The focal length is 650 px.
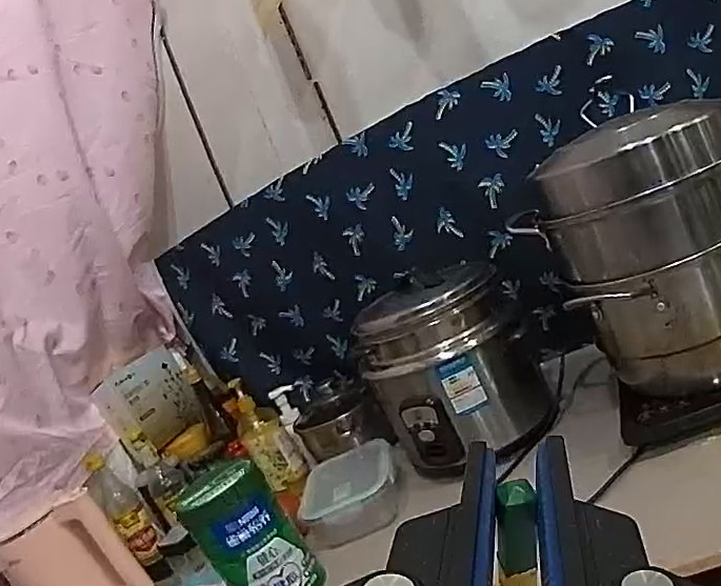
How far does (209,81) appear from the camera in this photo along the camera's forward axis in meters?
1.321

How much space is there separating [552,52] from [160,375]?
957 mm

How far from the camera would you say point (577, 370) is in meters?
1.066

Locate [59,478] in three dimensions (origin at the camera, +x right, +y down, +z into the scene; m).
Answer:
(-0.522, 0.298, 0.988)

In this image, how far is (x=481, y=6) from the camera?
3.607ft

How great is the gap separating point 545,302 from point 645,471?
463 mm

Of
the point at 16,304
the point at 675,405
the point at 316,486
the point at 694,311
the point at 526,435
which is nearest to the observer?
the point at 694,311

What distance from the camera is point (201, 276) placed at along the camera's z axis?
4.365 ft

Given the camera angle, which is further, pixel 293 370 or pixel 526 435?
pixel 293 370

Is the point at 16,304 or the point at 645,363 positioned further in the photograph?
the point at 16,304

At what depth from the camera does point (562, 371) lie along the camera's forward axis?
107.8 cm

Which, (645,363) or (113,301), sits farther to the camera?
(113,301)

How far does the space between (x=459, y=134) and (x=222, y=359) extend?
0.679m

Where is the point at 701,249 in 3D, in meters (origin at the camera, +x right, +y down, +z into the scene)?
(0.361, -0.048, 0.628)

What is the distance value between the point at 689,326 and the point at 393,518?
487 millimetres

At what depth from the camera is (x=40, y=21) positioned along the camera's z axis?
1097 millimetres

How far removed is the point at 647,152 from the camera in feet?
2.040

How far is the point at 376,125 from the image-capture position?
1.104 m

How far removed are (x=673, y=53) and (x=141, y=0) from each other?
107.8 cm

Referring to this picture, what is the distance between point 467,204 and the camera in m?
1.085

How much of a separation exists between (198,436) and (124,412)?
15.0cm

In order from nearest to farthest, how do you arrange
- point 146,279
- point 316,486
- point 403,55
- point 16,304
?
point 316,486 → point 16,304 → point 403,55 → point 146,279

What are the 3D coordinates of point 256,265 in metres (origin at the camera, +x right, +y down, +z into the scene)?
(-0.207, -0.053, 1.276)
